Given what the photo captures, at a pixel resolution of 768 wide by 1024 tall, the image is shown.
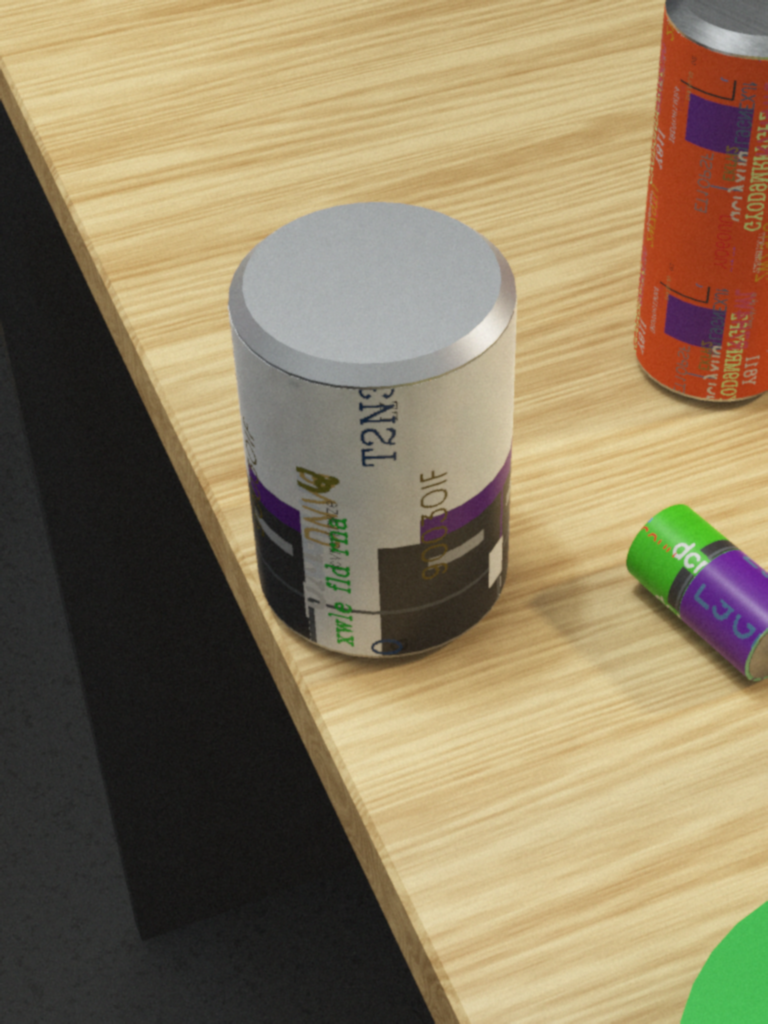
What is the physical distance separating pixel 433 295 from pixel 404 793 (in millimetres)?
133

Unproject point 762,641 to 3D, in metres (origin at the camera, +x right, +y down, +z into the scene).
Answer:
(0.103, 0.035, 0.493)

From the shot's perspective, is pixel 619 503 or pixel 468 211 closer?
pixel 619 503

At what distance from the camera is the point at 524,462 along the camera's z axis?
1.882 ft

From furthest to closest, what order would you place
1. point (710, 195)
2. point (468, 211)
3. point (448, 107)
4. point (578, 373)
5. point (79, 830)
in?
1. point (79, 830)
2. point (448, 107)
3. point (468, 211)
4. point (578, 373)
5. point (710, 195)

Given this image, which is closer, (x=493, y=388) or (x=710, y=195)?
(x=493, y=388)

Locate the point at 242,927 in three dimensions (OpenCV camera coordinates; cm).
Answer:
(-11.2, 33.0, 144.7)

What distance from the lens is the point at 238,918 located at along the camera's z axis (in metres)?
1.453

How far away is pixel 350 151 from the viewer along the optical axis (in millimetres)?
696

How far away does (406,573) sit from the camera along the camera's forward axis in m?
0.490

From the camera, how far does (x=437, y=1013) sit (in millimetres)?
463

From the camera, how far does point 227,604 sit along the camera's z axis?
1213 millimetres

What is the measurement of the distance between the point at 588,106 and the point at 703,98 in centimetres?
20.6

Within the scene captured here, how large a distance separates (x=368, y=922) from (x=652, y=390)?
932 millimetres

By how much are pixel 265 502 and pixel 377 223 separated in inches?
3.17

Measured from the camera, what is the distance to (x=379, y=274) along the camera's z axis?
1.527ft

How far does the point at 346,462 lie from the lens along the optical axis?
46.0cm
